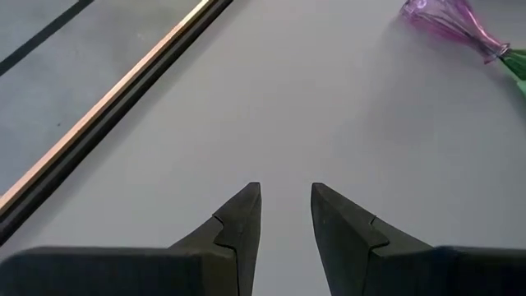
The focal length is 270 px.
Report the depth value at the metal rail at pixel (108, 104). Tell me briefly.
It's 0.326 meters away.
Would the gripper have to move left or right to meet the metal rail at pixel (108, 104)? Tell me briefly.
That's left.
